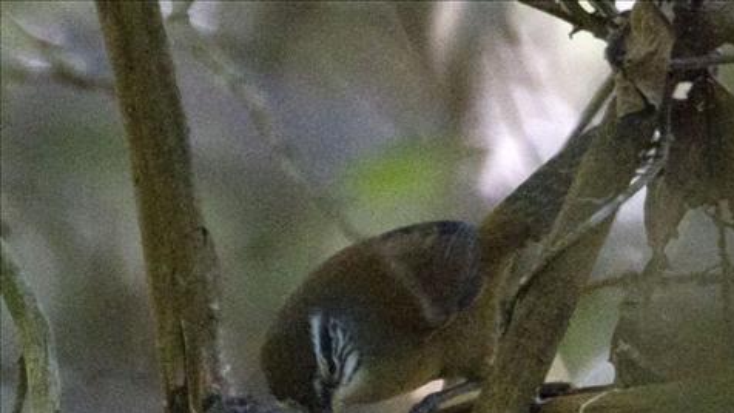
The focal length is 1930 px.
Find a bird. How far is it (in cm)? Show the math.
Location: (409, 305)
Edge pixels: (276, 398), (591, 136)
Size in pixels = sqrt((591 - 276)^2 + (398 - 136)^2) = 410 px
Physical size: about 12.0 cm
Distance = focal length * physical size / size in pixels = 1930 * 12.0 / 410 = 56.5 cm
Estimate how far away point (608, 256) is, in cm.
47.6
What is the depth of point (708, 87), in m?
0.472
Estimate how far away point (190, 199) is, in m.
0.547
